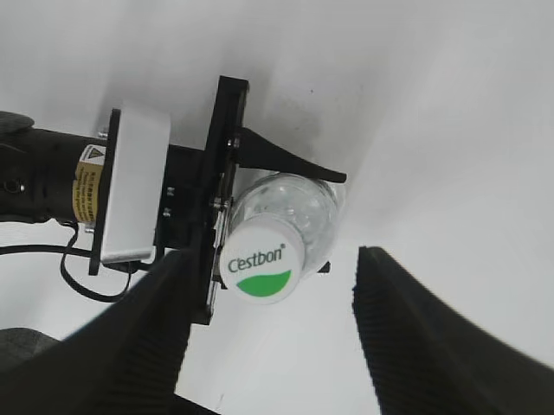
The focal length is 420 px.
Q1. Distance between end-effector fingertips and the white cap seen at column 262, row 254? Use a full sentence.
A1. The straight-line distance between the gripper tips and the white cap seen at column 262, row 254 is 0.041 m.

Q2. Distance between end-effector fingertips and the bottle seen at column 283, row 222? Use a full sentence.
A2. The straight-line distance between the gripper tips and the bottle seen at column 283, row 222 is 0.045 m.

